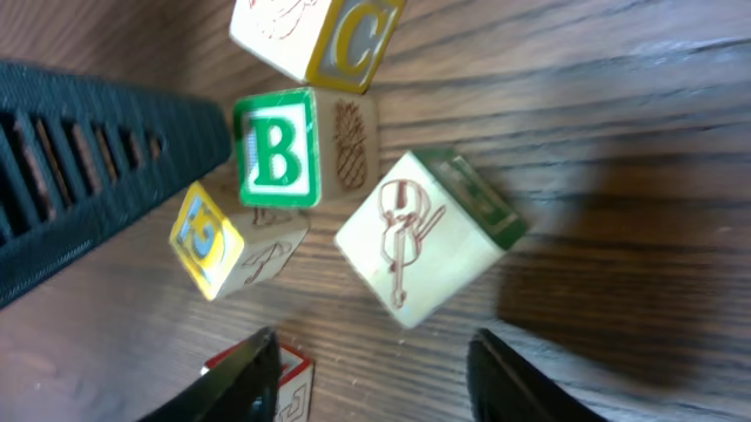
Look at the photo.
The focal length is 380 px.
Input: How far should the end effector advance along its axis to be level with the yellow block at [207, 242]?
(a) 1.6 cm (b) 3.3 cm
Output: (b)
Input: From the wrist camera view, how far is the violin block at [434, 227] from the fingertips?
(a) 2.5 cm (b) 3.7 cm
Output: (b)
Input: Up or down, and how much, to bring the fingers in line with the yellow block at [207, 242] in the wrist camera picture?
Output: Up 1.2 cm
